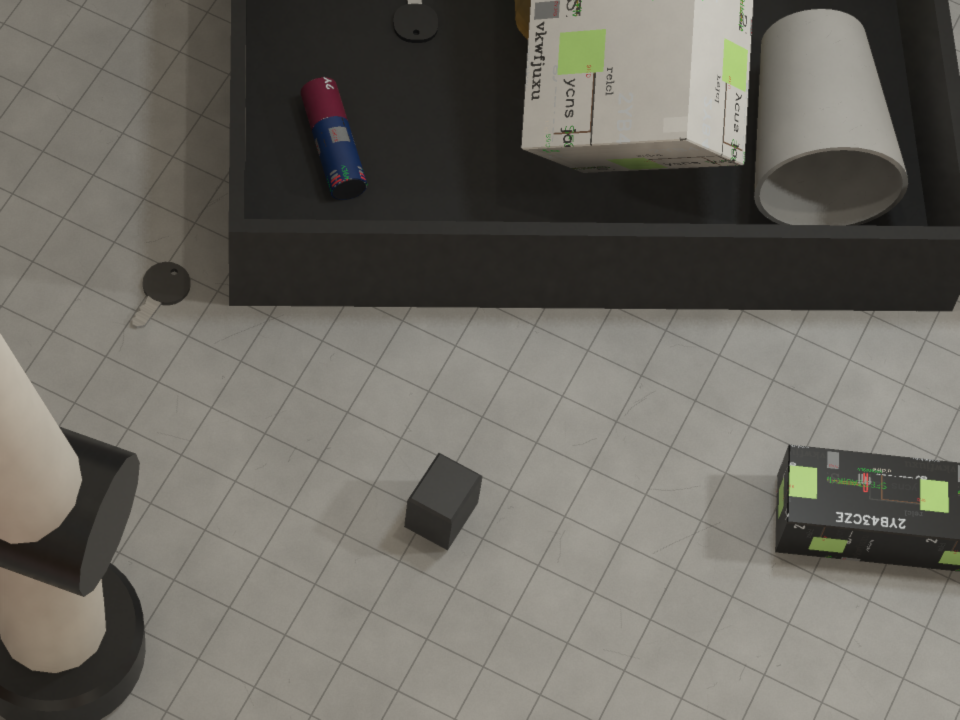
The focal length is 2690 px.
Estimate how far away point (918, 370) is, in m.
1.474
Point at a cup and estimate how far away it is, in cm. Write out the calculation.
Position in the image: (822, 114)
Opposite edges: (758, 116), (890, 118)
Apparent size = sqrt((890 - 758)**2 + (118 - 116)**2) = 132 px
True size ~ 7.2 cm
Distance from the camera = focal length * true size / apparent size = 2690 * 7.2 / 132 = 146.7 cm
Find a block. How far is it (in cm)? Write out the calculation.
Position in the image: (443, 501)
Opposite edges: (421, 535), (464, 466)
Apparent size = sqrt((464 - 421)**2 + (535 - 466)**2) = 81 px
True size ~ 4.3 cm
Distance from the camera = focal length * true size / apparent size = 2690 * 4.3 / 81 = 142.8 cm
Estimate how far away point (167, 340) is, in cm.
144.7
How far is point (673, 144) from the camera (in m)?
1.399
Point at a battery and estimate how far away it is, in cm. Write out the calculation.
Position in the image: (333, 138)
Opposite edges: (316, 79), (351, 198)
Apparent size = sqrt((351 - 316)**2 + (198 - 79)**2) = 124 px
True size ~ 7.3 cm
Distance from the camera = focal length * true size / apparent size = 2690 * 7.3 / 124 = 158.4 cm
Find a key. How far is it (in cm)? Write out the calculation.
Position in the image: (415, 22)
Opposite edges: (393, 21), (437, 21)
Apparent size = 437 - 393 = 44 px
True size ~ 2.5 cm
Distance from the camera = focal length * true size / apparent size = 2690 * 2.5 / 44 = 152.8 cm
